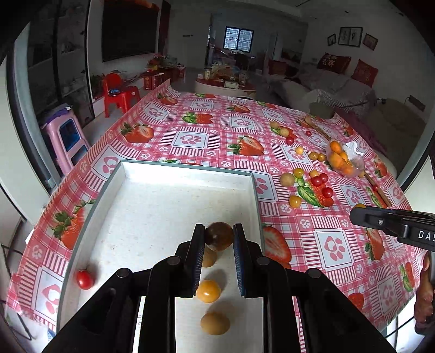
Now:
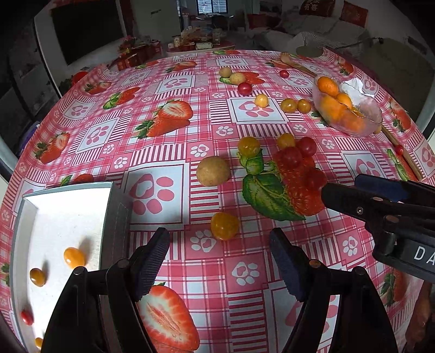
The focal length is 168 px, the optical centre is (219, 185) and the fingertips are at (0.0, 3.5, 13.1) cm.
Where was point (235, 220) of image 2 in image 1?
[300, 201]
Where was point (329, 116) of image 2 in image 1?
[334, 165]
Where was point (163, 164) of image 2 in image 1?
[257, 172]
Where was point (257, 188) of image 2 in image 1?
[303, 192]
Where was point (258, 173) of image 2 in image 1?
[303, 185]
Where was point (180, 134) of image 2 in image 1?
[261, 159]
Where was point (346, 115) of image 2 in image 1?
[343, 165]
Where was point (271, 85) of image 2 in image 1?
[301, 140]
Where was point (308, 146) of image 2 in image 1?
[324, 178]
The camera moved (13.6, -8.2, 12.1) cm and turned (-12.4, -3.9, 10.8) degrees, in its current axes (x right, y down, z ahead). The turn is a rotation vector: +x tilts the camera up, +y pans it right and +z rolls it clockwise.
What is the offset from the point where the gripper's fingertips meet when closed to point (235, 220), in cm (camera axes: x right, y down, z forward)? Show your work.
In image 1: (300, 201)
Lens distortion: too large to triangulate
Depth ≈ 11.7 cm
Right of the camera = (x - centre x) · depth / focal length = (235 - 219) · 11.7 / 168 = 1.1 cm
Down from the camera = (y - centre y) · depth / focal length = (220 - 185) · 11.7 / 168 = 2.4 cm
Offset = (right, down, depth) - fingertips = (1.1, 2.4, 11.7) - (0.0, 3.5, 13.1) = (1.1, -1.1, -1.4) cm
If I closed now, would that point be between the fingertips? maybe
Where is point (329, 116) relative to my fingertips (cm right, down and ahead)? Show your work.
In image 1: (334, 165)
Lens distortion: too large to triangulate
Depth ≈ 17.3 cm
Right of the camera ≈ 14.6 cm
Down from the camera ≈ -9.1 cm
Offset = (right, down, depth) - fingertips = (14.6, -9.1, 17.3) - (0.0, 3.5, 13.1) = (14.6, -12.6, 4.2) cm
If I closed now, would that point be between the fingertips? no
